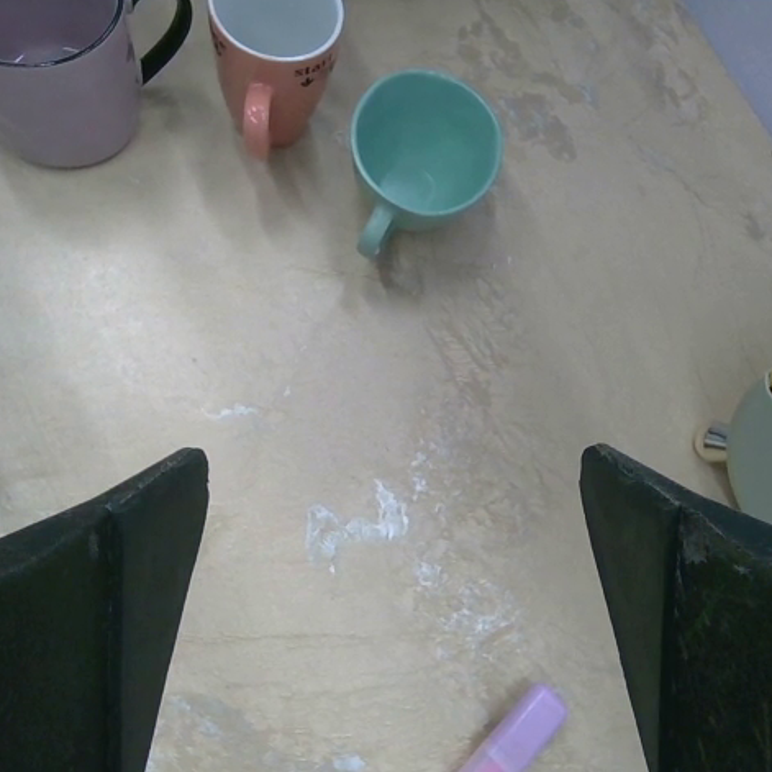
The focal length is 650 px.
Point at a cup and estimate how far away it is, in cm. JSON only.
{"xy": [276, 36], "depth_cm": 35.5}
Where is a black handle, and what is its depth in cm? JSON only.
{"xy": [166, 46], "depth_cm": 36.1}
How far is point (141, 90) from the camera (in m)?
0.390
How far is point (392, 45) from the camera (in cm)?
44.4
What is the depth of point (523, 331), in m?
0.407
